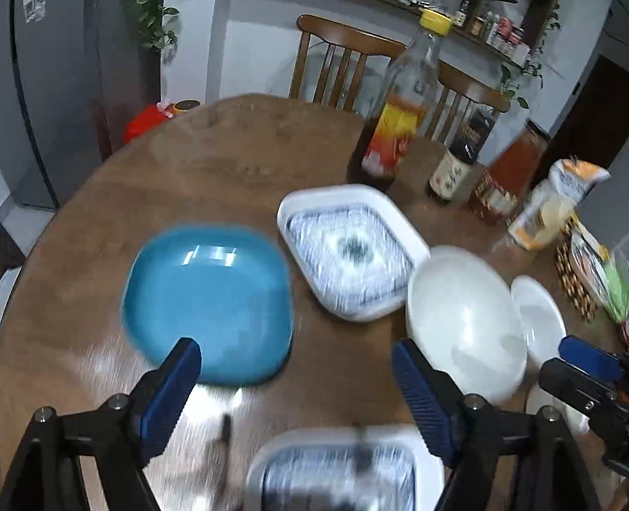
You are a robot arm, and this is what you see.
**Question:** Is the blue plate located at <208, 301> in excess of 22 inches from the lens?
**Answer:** nope

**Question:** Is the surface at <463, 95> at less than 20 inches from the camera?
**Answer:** nope

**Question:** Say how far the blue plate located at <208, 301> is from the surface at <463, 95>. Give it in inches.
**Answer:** Roughly 48.9 inches in a straight line.

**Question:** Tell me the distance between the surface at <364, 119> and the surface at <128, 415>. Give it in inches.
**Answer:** Approximately 23.7 inches.

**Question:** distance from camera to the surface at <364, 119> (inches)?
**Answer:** I'd say 21.5 inches.

